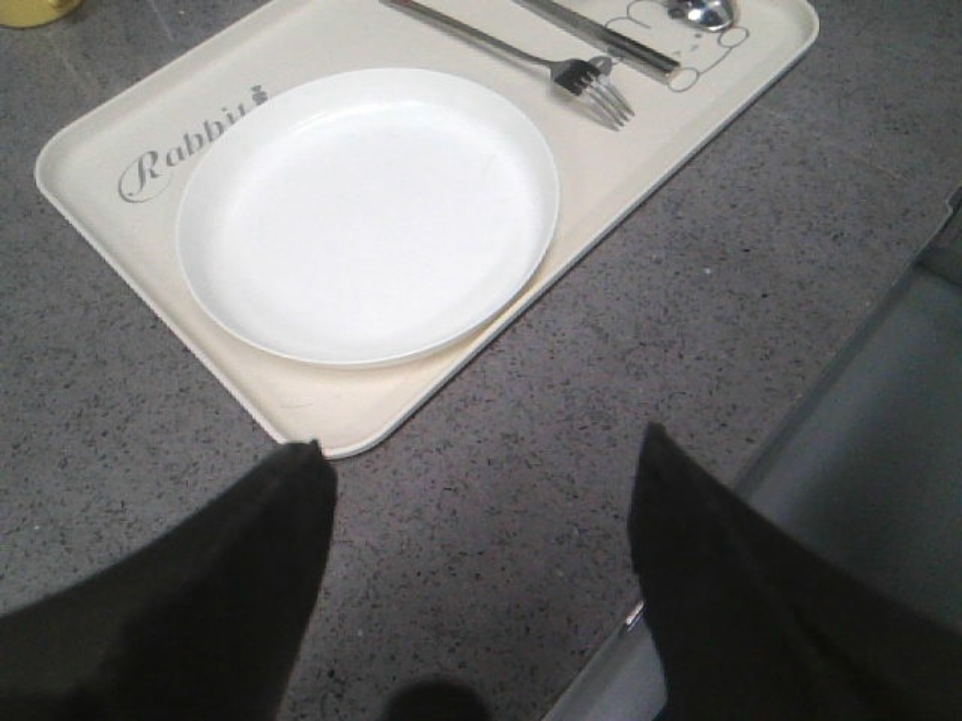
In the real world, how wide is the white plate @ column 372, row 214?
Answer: Approximately 0.182 metres
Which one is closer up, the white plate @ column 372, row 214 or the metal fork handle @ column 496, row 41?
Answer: The white plate
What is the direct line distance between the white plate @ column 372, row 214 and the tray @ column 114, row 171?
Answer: Approximately 0.150 metres
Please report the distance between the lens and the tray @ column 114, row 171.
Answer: Approximately 0.404 metres
